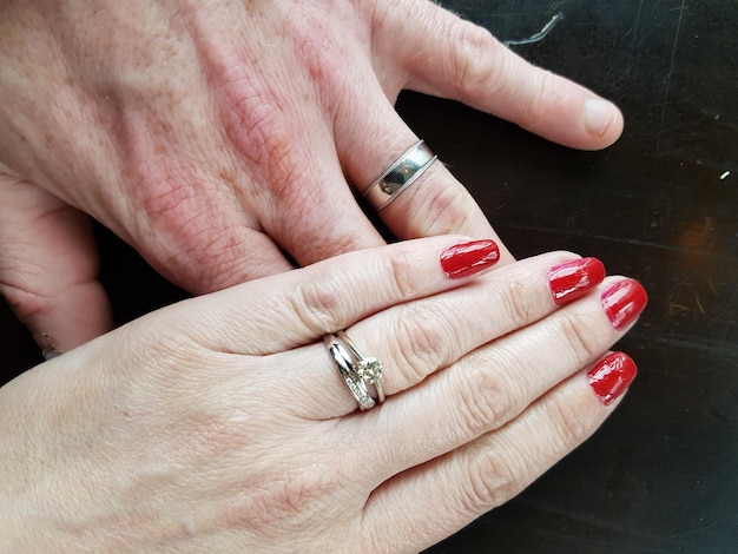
Input: From the camera, how far is the diamond engagement ring seen at (356, 369)? [m] Just the number.
Output: 0.233
Input: Report the longest visible dimension of the diamond engagement ring seen at (356, 369). [m] Just the number.
Output: 0.019
